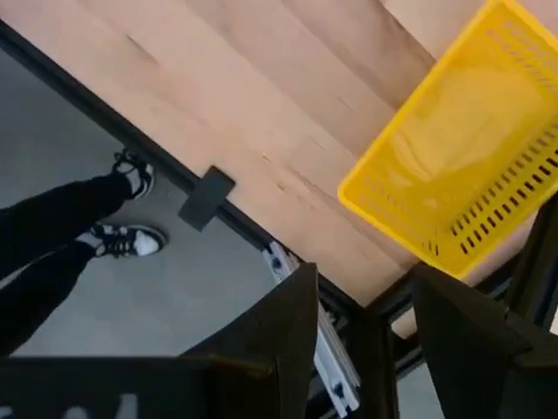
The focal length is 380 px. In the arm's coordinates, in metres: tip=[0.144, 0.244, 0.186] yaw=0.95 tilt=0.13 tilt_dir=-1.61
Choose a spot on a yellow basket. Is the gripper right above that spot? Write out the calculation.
Yellow basket: at (489, 139)
Going straight down, the gripper lands at: (375, 145)
Offset right in the image ≈ 0.087 m
Offset up in the image ≈ -0.007 m
Image right, in the arm's axes = (cos(yaw), sin(yaw)) = (cos(0.95), sin(0.95)) = (0.582, 0.813)
Image up, in the arm's axes = (-sin(yaw), cos(yaw)) = (-0.813, 0.582)
Move = offset right × image right + offset up × image up = 0.087 × (0.582, 0.813) + (-0.007) × (-0.813, 0.582) = (0.056, 0.067) m
New position = tip + move = (0.144, 0.244) + (0.056, 0.067) = (0.200, 0.311) m
Distance to move = √(0.056² + 0.067²) = 0.087 m
Lined up (within 0.02 m)? 0.087 ≥ 0.02, so no
